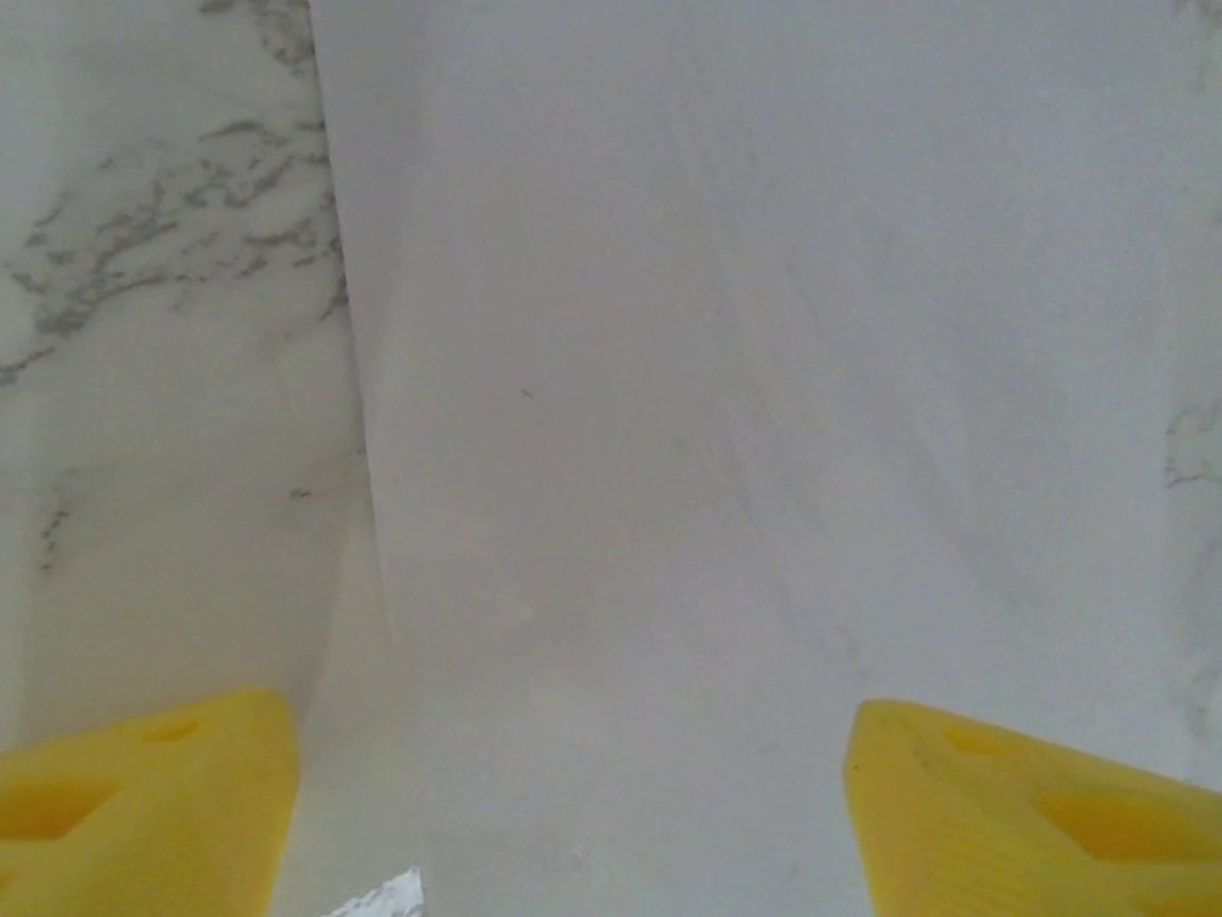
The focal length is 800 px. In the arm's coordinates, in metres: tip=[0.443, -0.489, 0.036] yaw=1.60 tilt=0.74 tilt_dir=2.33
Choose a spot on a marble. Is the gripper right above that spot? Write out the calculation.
Marble: pixel (146, 533)
Where the gripper would land: (504, 700)
Gap right in the picture ~ -0.042 m
Gap up in the picture ~ 0.025 m
Picture right, in the arm's axes = (cos(yaw), sin(yaw)) = (cos(1.60), sin(1.60)) = (-0.029, 1.000)
Picture up, in the arm's axes = (-sin(yaw), cos(yaw)) = (-1.000, -0.029)
Move = gap right * picture right + gap up * picture up = -0.042 * (-0.029, 1.000) + 0.025 * (-1.000, -0.029) = (-0.024, -0.043) m
Goal = tip + move = (0.443, -0.489) + (-0.024, -0.043) = (0.419, -0.532) m
Length of the move = sqrt((-0.024)**2 + (-0.043)**2) = 0.049 m
Lined up (within 0.02 m)? 0.049 >= 0.02, so no
